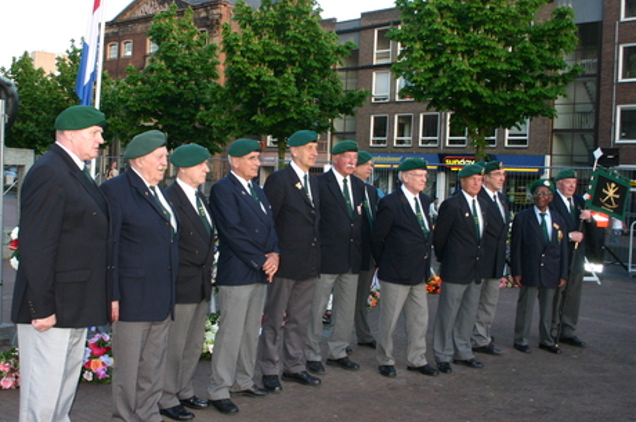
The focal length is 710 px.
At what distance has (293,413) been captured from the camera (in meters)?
5.83

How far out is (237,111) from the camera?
29.4m

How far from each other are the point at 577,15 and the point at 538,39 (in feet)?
49.5

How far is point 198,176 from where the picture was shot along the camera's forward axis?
5528 mm

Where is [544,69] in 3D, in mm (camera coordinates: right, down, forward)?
(7421, -4637, 23501)

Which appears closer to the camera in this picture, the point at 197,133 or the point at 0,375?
the point at 0,375

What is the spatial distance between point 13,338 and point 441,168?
25.5 metres

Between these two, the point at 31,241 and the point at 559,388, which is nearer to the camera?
the point at 31,241

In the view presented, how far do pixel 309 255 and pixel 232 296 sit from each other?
95 cm

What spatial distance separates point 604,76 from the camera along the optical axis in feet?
116

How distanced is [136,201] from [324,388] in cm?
271

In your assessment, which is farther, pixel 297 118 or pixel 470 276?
pixel 297 118

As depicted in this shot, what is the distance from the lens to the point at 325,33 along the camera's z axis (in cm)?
2909

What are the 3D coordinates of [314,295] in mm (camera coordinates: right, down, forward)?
(-35, 816, 6964)

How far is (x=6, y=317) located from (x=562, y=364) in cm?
653

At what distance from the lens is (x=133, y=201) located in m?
4.90

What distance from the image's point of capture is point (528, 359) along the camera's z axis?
8136mm

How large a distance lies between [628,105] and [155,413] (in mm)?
34356

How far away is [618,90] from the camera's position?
35.1 meters

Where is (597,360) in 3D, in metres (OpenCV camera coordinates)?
(3.14, 1.67, 8.15)

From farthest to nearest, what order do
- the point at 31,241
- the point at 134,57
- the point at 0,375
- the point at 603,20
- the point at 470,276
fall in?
the point at 134,57 > the point at 603,20 > the point at 470,276 > the point at 0,375 > the point at 31,241

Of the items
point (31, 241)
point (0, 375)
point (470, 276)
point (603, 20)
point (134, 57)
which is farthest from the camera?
point (134, 57)

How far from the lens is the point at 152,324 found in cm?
503
